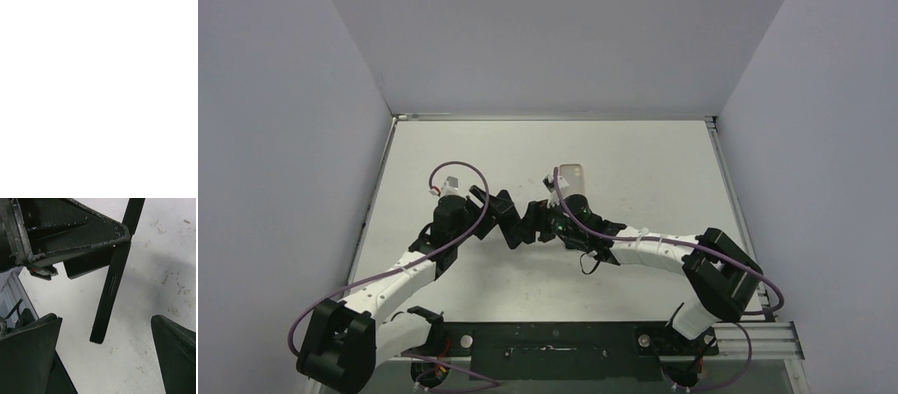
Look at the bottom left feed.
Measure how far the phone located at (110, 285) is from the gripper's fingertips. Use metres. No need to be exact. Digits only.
0.03

